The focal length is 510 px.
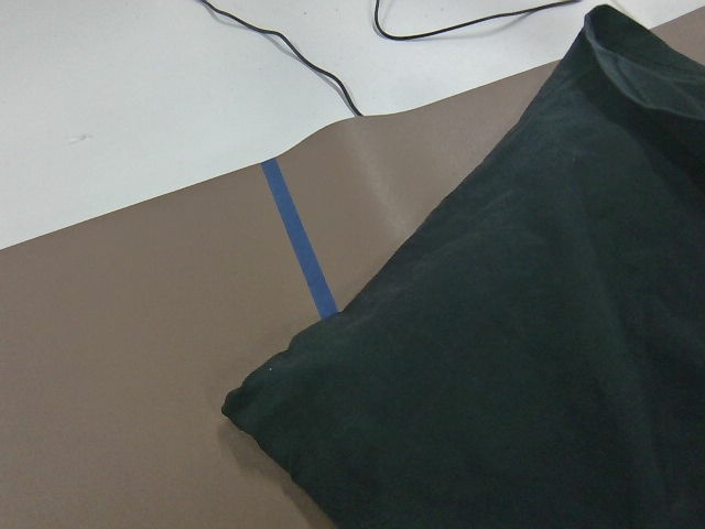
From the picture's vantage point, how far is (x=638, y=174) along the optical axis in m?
0.290

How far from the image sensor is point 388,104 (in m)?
0.490

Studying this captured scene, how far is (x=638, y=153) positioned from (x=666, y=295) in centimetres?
8.8

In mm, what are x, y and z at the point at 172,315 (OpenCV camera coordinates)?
(-98, 26, 277)

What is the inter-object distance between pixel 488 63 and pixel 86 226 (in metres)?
0.398

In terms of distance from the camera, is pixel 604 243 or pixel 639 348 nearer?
pixel 639 348

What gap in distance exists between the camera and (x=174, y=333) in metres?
0.272

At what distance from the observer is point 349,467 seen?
0.731 ft

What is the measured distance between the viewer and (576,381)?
9.40 inches

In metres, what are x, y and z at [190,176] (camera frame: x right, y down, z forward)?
(-0.146, -0.081, 0.458)

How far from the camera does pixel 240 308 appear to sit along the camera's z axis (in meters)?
0.277

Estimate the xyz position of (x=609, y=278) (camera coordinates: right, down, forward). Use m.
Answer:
(0.133, 0.006, 0.265)

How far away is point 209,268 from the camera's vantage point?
0.290 m

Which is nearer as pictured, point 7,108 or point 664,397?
point 664,397

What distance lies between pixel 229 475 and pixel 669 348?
219mm

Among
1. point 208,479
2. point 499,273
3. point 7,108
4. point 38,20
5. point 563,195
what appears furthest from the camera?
point 38,20

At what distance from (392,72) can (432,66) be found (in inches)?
1.57

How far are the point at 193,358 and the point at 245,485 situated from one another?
69 mm

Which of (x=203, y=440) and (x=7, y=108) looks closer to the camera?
(x=203, y=440)

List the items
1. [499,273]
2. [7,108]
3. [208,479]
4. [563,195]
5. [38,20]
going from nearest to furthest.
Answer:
1. [208,479]
2. [499,273]
3. [563,195]
4. [7,108]
5. [38,20]

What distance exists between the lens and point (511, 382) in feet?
0.785

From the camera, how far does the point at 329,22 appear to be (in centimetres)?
55.4

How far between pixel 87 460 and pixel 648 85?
1.226 ft
